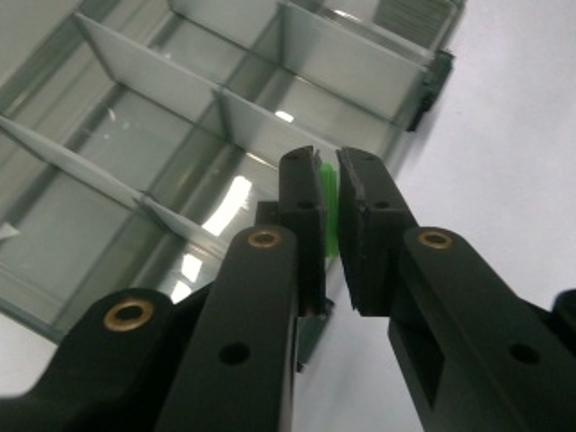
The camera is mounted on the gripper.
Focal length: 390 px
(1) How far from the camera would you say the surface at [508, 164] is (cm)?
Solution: roughly 18.7 cm
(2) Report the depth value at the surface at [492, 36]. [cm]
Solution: roughly 21.0 cm
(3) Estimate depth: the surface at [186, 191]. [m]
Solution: roughly 0.161 m
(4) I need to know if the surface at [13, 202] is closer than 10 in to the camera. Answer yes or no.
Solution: yes
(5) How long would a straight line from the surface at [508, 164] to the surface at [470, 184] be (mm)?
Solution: roughly 24 mm
